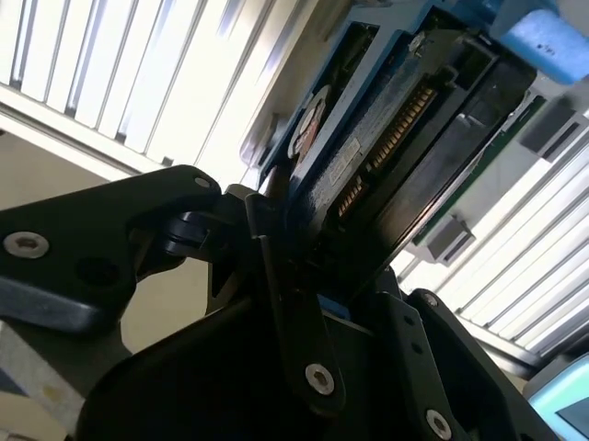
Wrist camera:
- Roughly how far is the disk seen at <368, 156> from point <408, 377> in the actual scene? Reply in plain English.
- Just about 2.2 inches.
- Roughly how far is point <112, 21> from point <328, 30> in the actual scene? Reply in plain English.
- Just about 5.8 inches.
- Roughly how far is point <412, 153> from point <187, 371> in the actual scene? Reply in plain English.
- Just about 2.9 inches.
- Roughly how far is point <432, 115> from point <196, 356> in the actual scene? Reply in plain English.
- Just about 3.0 inches.
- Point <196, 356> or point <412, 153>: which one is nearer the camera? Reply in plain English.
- Point <196, 356>, by the look of it.
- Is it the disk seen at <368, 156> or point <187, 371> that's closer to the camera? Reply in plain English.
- point <187, 371>
